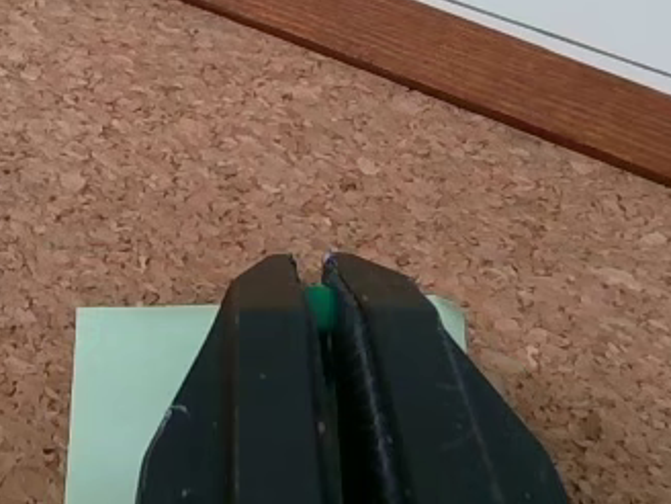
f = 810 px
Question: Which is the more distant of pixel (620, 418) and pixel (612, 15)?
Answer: pixel (612, 15)

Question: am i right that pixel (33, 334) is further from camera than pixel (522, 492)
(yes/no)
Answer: yes

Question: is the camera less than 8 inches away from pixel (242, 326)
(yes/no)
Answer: yes

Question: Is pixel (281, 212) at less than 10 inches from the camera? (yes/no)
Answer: yes

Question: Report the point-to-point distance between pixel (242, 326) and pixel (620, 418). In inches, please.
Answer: 2.1 inches

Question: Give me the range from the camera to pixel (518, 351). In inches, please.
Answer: 4.3 inches

